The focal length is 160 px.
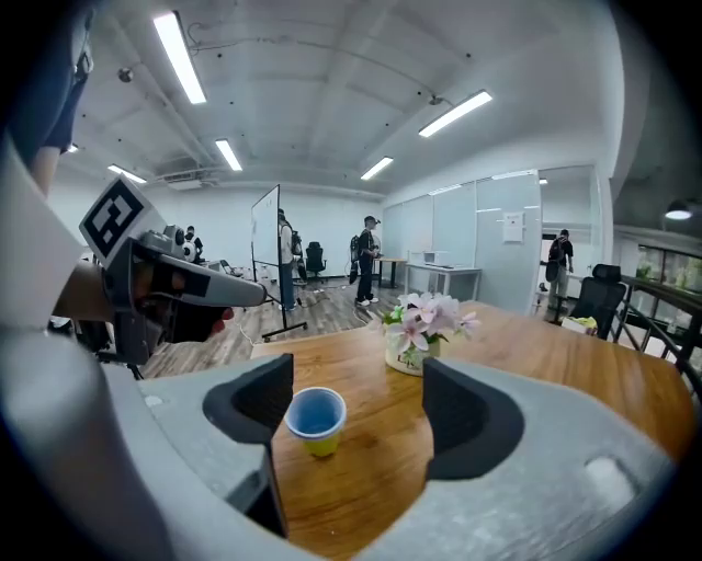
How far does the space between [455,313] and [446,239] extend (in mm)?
3640

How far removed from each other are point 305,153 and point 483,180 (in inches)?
172.26

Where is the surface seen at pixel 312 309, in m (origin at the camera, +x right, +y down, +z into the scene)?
(-0.726, 0.585, 2.744)

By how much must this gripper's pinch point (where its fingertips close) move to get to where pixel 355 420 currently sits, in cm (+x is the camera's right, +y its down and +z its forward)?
(0.9, 18.3, 11.2)

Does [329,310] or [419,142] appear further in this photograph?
[419,142]

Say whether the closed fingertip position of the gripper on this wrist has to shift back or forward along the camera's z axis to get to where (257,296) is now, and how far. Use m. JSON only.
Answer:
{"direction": "forward", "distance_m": 0.046}

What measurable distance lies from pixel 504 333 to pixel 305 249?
190.15 inches

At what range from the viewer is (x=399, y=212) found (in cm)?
469.2

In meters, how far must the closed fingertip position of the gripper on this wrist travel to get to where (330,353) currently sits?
0.341

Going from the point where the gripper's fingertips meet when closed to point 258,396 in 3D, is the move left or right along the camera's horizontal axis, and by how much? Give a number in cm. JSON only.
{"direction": "left", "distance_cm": 3.2}

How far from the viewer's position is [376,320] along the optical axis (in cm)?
36.4

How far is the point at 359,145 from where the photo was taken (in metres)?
3.661

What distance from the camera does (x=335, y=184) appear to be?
458.4 cm

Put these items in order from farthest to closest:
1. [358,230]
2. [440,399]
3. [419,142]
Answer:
[358,230], [419,142], [440,399]

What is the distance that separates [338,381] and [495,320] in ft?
2.120

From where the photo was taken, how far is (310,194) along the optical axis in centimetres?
463.0

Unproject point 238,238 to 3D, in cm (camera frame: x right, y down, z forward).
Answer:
(-314.7, -101.0, 389.5)

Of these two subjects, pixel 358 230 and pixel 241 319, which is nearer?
pixel 241 319

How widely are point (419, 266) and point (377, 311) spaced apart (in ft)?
3.670

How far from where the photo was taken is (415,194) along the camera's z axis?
406.0cm

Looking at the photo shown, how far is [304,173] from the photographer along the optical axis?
4203mm

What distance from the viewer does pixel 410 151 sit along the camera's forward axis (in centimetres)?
349.8

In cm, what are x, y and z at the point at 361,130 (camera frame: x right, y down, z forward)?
(16.1, -337.0, 311.7)

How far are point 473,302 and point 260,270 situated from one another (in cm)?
466.8

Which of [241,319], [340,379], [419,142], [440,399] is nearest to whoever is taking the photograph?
[440,399]

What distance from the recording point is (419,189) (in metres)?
3.881

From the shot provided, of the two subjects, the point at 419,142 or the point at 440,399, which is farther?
the point at 419,142
